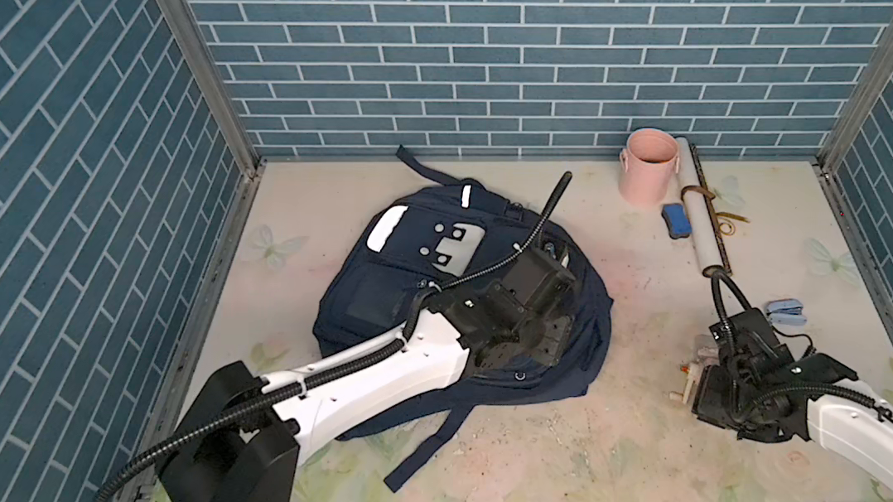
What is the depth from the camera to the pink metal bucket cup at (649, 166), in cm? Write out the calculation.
Real span ~ 14.8 cm
Opposite edges: (649, 127), (649, 205)
Span in pixels = 205 - 127 = 78 px
Focal length ~ 610 px
Distance = focal length * real span / span in pixels = 610 * 14.8 / 78 = 115.7 cm
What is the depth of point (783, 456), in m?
0.868
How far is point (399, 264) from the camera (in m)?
0.998
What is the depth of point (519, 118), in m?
1.200
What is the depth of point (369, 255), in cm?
102.8
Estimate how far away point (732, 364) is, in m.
0.708
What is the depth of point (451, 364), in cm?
56.4
